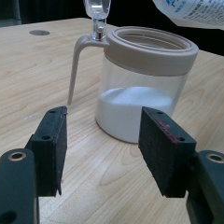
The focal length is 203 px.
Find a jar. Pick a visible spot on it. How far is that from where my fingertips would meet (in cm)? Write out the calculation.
Where the fingertips would meet: at (101, 125), depth ≈ 11.4 cm
Jar: at (140, 84), depth ≈ 16.6 cm
Forward = object depth − fingertip depth = 16.6 − 11.4 = 5.2 cm
Right of the fingertips ≈ 3.7 cm
Down from the fingertips ≈ -3.0 cm
Total distance = √(forward² + right² + down²) = √(5.2² + 3.7² + (-3.0)²) = 7.1 cm
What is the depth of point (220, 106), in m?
0.28
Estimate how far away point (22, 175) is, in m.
0.06
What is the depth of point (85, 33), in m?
0.53
